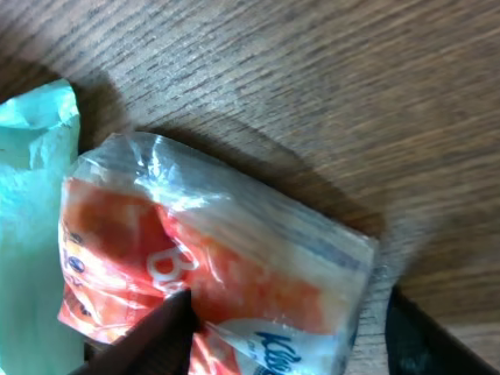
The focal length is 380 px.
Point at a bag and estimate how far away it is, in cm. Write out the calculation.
Position in the image: (175, 226)
Opposite edges: (62, 209), (353, 333)
Size in pixels = sqrt((353 - 62)**2 + (333 - 209)**2) = 316 px
Actual size ~ 7.2 cm
Distance from the camera = focal length * actual size / size in pixels = 380 * 7.2 / 316 = 8.7 cm
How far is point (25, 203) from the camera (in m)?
0.098
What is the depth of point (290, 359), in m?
0.080
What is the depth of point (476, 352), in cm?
9.3
